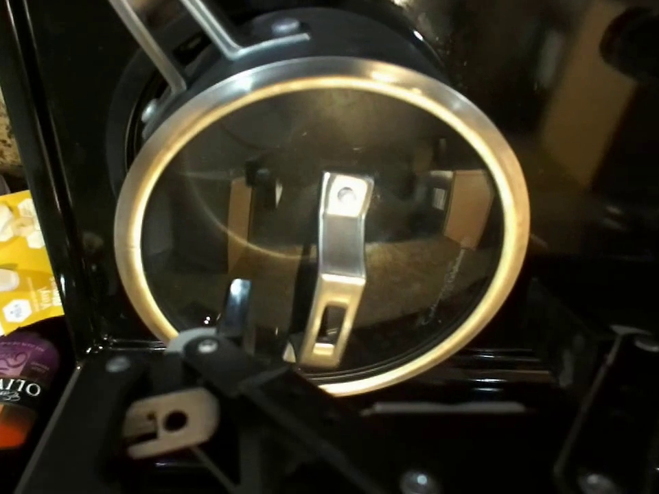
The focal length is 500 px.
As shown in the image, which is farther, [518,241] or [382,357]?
[382,357]

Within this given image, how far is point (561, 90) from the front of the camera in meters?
0.325

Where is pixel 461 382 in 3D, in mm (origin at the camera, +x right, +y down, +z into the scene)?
(119, 123, 465)

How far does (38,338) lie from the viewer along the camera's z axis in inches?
16.34

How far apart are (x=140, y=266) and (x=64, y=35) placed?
0.152 metres

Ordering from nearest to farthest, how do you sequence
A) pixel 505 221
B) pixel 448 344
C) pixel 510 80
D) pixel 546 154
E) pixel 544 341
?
pixel 544 341 < pixel 505 221 < pixel 448 344 < pixel 510 80 < pixel 546 154

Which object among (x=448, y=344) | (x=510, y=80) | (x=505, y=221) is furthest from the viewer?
(x=510, y=80)

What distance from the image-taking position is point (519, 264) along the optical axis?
22.9cm

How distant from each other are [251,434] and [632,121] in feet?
1.141

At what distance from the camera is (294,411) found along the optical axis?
3.42 inches

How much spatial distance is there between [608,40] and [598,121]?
53mm

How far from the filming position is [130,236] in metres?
0.206

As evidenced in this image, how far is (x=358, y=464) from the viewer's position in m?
0.073

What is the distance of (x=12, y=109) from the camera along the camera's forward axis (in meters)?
0.284

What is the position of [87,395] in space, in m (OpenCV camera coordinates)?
(-0.047, 0.029, 0.095)

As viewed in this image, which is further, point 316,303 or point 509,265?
point 509,265

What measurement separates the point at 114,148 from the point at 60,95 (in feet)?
0.138

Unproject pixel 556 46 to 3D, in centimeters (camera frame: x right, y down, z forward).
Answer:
(13.4, -11.9, 30.8)

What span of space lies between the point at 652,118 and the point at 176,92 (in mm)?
309

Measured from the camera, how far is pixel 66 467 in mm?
78

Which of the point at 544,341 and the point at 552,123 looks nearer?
the point at 544,341

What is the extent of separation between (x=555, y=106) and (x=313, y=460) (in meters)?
0.316

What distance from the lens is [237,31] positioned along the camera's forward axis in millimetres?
195
